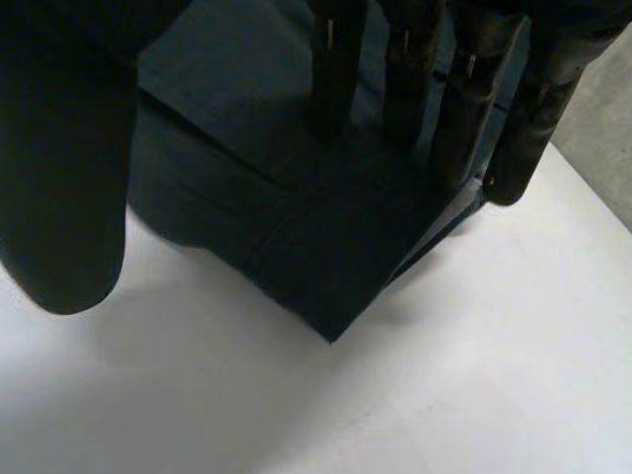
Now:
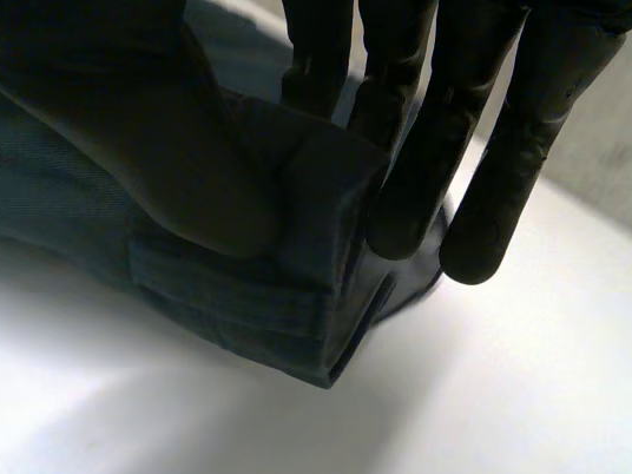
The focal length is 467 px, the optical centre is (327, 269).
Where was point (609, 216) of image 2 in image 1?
out of view
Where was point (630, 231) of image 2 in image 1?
out of view
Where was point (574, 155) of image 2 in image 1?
out of view
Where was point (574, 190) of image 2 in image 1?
out of view
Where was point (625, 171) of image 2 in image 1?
out of view
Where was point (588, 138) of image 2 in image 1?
out of view
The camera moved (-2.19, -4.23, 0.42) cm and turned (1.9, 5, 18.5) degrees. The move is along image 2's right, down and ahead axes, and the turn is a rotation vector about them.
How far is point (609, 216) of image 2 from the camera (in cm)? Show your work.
In image 1: out of view, so can't triangulate
Estimated depth: about 58.8 cm
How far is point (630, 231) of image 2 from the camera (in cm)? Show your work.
In image 1: out of view, so can't triangulate
Estimated depth: about 57.8 cm
